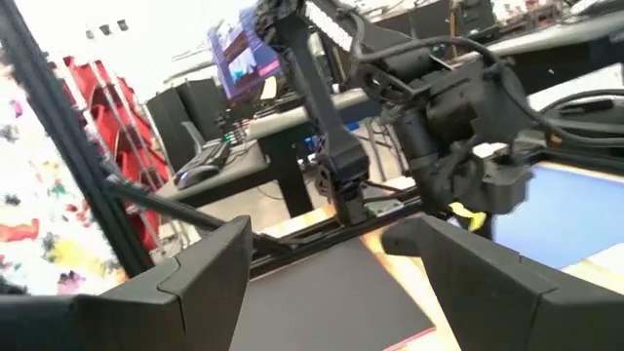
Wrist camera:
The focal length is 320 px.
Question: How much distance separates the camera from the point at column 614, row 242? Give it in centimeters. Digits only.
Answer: 34.8

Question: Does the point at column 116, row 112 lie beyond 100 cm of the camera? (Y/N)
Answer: Y.

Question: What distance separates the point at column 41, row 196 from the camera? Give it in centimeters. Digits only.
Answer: 178.2

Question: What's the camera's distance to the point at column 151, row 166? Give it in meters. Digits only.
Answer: 2.476

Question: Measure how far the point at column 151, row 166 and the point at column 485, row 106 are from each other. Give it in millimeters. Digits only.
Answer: 2613

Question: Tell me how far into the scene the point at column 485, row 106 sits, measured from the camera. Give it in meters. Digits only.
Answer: 0.266

